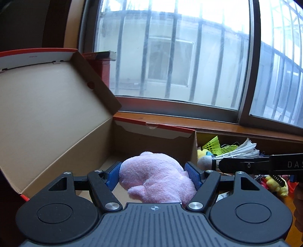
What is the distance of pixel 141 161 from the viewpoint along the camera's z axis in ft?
0.45

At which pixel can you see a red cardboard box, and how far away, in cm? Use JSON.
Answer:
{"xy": [155, 128], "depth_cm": 38.2}

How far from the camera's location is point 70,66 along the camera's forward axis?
13.15 inches

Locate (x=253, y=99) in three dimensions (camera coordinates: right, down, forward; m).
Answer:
(0.544, -0.169, 0.627)

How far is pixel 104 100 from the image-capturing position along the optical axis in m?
0.39

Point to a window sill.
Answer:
[218, 125]

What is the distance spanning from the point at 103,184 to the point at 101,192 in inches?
0.44

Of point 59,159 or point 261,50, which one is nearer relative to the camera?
point 59,159

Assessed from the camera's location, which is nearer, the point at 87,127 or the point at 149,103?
the point at 87,127

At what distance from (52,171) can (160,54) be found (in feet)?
1.92

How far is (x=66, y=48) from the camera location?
0.959 feet

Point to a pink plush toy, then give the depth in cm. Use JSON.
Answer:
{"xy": [157, 180], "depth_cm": 11.7}

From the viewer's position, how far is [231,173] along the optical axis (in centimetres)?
15.1

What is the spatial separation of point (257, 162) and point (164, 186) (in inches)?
4.19

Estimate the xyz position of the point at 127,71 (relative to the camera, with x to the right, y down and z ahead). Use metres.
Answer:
(-0.125, -0.264, 0.593)

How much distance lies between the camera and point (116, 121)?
0.40m

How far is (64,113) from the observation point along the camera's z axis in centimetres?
25.6

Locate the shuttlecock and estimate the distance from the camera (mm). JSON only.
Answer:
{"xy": [244, 151], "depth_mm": 167}

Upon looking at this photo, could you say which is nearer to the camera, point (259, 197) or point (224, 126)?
point (259, 197)

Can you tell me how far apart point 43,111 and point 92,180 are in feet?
0.73

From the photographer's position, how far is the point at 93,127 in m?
0.31

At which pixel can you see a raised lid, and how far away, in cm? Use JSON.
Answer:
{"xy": [47, 91], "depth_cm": 23.4}
